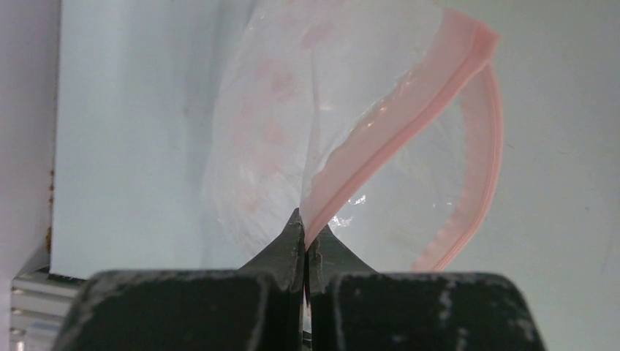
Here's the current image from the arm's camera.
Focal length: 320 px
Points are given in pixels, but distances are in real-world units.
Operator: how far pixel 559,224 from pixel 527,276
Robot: 2.7 in
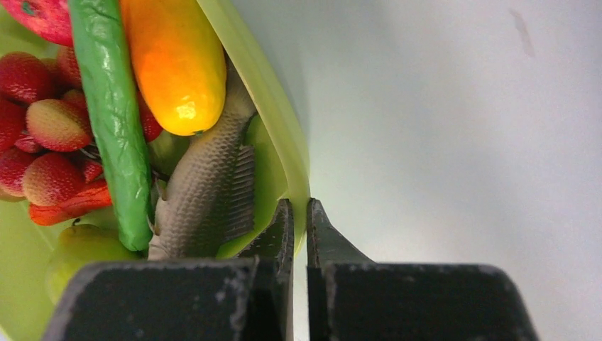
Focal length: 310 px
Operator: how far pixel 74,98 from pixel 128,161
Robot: 2.6 in
